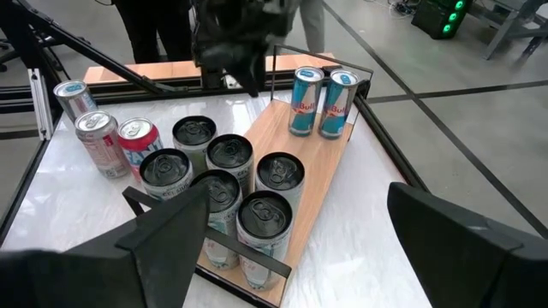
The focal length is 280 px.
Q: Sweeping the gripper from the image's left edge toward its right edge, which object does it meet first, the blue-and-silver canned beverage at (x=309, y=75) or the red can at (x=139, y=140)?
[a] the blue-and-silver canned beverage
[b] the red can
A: b
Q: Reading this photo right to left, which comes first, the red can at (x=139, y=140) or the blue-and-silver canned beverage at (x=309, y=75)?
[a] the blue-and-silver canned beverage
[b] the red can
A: a
